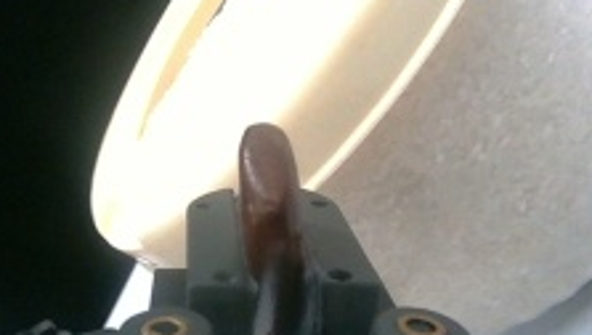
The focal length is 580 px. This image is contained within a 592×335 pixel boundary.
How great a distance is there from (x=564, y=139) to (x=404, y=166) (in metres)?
0.049

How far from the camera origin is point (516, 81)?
161mm

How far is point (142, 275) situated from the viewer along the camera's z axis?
1.870 ft

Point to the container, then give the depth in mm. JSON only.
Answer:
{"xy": [428, 99], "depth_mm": 150}

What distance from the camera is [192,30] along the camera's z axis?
27.7 cm

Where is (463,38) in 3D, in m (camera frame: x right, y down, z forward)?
(0.040, -0.031, 0.150)

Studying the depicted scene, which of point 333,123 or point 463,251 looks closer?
point 333,123

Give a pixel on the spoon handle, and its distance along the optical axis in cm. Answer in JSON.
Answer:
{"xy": [264, 195], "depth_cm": 8.6}

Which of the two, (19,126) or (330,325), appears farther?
(19,126)

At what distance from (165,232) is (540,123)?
10.6cm

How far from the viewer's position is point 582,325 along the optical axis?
8.38 inches

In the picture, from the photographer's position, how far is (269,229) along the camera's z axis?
0.282 feet

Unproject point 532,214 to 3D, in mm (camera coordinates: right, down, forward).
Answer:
(66, 14, 176)

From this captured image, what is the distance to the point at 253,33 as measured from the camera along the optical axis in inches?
9.10

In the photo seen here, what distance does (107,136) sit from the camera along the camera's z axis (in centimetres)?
25.6

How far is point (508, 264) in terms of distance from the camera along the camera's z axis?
0.184 meters

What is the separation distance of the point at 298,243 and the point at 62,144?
3.948 feet

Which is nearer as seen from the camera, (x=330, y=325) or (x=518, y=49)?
(x=330, y=325)

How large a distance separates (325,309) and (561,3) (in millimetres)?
126
